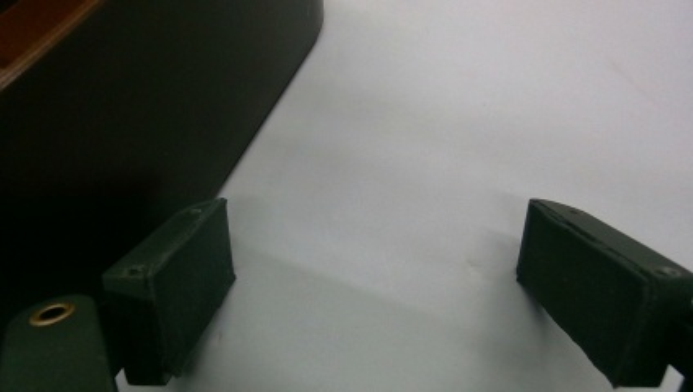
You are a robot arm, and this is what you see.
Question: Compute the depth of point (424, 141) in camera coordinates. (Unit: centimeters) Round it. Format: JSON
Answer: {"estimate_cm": 15}

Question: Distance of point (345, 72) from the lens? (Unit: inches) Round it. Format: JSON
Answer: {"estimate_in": 7}

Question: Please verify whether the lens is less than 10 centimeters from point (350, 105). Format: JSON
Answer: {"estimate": false}

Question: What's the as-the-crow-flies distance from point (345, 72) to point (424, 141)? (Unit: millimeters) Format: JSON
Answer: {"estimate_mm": 55}

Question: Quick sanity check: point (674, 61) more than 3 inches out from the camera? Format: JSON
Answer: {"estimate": true}

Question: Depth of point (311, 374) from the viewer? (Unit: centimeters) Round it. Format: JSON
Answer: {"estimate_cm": 11}

